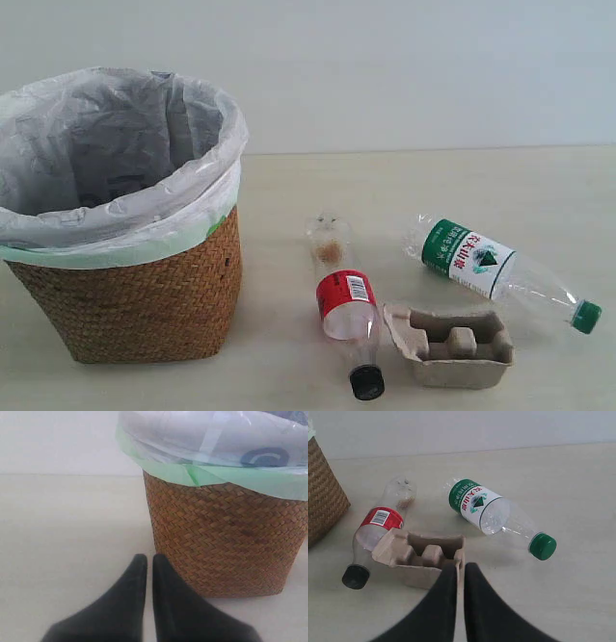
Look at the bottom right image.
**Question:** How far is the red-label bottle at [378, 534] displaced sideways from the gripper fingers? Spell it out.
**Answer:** left twelve centimetres

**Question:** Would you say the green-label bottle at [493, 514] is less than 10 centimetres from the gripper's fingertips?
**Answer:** no

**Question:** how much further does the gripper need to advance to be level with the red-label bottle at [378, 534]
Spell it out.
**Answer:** twenty-two centimetres

